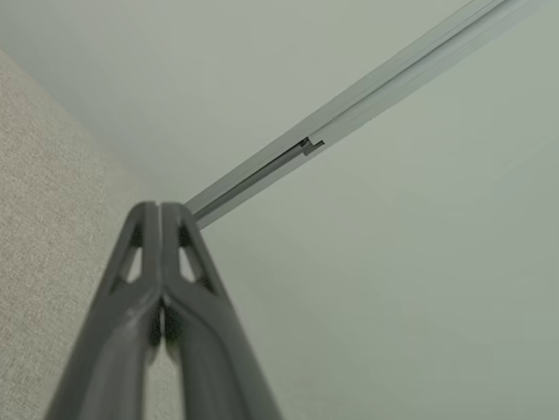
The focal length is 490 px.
Of the spot at (392, 294) and the spot at (533, 37), nearest the camera position is the spot at (533, 37).
The depth of the spot at (82, 236) is 303 mm.
From where the picture was taken, the spot at (175, 98) is about 701 mm away.
The spot at (339, 146) sits 809 mm from the camera.
The z-distance from the camera to the spot at (60, 21) is 603 mm.
The spot at (53, 57) is at a depth of 627 mm.
The vector from the spot at (339, 146) to the spot at (392, 294) has a length of 328 mm.
